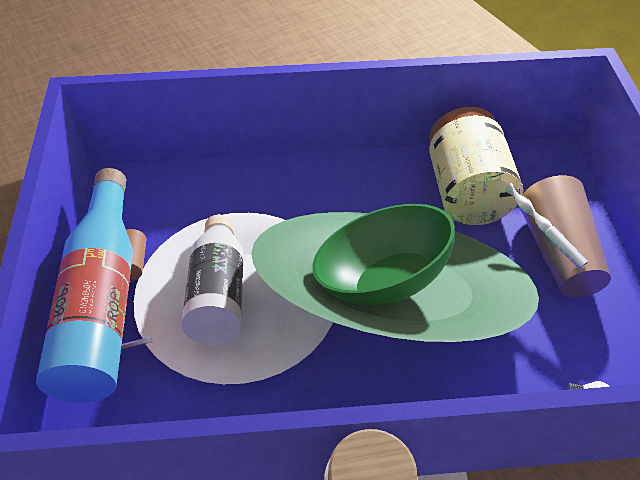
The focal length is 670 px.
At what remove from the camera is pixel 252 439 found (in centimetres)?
47.0

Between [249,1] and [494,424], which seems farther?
[249,1]

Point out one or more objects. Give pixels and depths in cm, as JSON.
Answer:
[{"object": "jar", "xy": [473, 166], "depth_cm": 66.8}, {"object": "cup", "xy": [575, 227], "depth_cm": 64.3}]

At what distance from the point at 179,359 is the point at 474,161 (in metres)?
0.344

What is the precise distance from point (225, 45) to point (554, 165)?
467 mm

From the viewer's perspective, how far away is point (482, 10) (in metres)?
0.980

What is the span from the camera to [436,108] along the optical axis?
0.756m

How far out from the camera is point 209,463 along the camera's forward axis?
49.9 centimetres

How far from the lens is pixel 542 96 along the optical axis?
755mm

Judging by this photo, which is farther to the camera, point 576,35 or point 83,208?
point 576,35

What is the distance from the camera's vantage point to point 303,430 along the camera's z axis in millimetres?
465

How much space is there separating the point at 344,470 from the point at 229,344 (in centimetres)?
22.8

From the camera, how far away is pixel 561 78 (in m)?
0.737

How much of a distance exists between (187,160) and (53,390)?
335 millimetres

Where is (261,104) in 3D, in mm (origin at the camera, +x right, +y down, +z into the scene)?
(-64, -148, 731)

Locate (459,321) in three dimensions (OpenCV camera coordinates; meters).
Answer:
(0.115, 0.067, 0.551)

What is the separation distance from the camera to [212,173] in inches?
30.39

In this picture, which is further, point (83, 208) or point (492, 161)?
point (83, 208)
